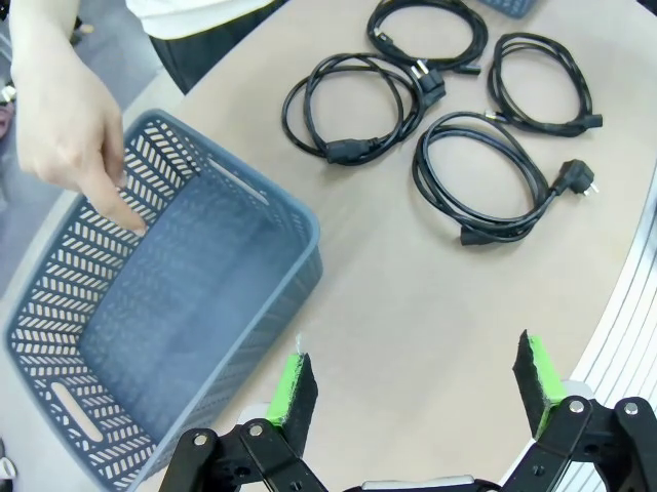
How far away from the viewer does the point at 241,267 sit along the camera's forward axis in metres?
0.394

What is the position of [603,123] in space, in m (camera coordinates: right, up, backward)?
(0.351, 0.166, -0.368)

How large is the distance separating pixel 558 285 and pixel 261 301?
1.065ft

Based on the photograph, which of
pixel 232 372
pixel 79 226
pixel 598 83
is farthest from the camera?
pixel 598 83

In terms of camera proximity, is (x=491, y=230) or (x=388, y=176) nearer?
(x=491, y=230)

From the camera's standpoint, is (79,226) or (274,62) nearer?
(79,226)

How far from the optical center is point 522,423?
12.82 inches

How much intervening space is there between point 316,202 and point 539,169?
0.267m

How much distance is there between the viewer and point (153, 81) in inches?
65.05

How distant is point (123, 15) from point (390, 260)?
8.610 feet

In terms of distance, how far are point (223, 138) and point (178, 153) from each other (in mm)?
79

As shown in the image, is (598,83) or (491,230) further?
(598,83)

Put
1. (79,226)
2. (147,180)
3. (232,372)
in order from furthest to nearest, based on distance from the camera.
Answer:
(147,180), (79,226), (232,372)

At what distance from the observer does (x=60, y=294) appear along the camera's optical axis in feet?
1.100

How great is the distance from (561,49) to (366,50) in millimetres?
286

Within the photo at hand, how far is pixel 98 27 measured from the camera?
1.886 meters

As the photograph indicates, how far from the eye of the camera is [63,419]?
265mm

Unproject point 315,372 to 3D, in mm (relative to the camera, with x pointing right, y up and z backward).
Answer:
(-15, -122, -363)

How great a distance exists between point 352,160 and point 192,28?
0.347m

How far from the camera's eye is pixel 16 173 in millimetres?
1649

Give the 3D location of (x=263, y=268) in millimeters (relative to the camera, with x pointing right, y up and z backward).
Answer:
(-71, -17, -391)

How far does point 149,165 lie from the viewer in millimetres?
357

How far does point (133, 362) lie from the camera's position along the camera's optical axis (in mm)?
380
